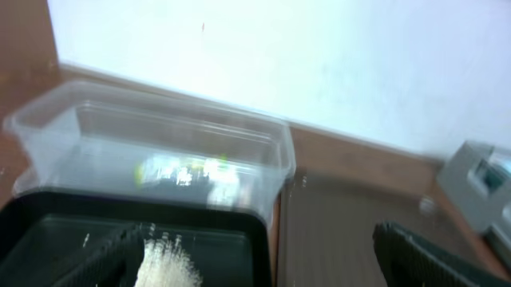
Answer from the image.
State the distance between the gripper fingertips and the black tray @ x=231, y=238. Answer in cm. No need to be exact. 25
